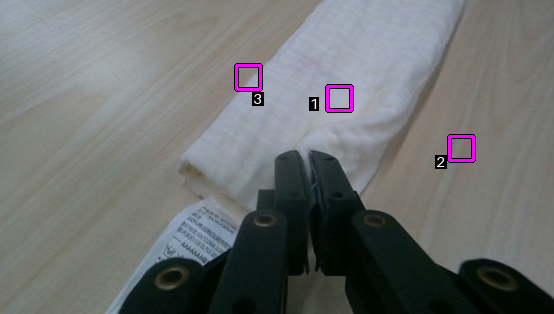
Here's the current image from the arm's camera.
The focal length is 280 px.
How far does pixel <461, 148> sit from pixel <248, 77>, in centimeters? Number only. 11.1
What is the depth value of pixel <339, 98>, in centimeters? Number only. 13.0
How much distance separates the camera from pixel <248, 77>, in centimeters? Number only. 15.2
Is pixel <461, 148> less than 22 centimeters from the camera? yep
